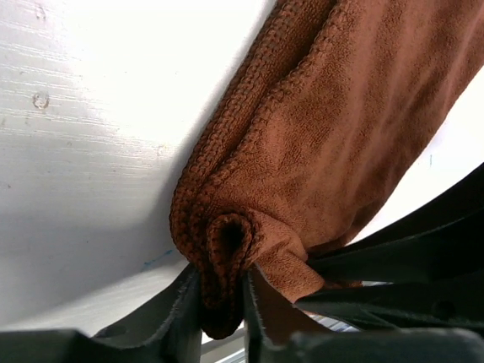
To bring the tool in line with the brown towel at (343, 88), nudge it right.
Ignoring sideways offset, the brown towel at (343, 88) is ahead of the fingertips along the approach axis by 47 mm.
